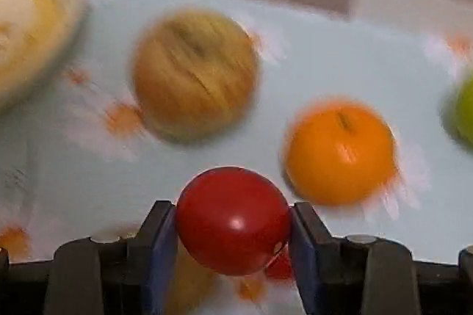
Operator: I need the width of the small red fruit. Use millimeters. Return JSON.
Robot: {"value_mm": 29}
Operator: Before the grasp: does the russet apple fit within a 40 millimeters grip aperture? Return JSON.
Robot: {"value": false}
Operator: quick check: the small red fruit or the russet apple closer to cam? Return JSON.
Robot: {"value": "small red fruit"}
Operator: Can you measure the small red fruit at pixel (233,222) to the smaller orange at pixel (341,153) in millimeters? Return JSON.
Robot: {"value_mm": 144}
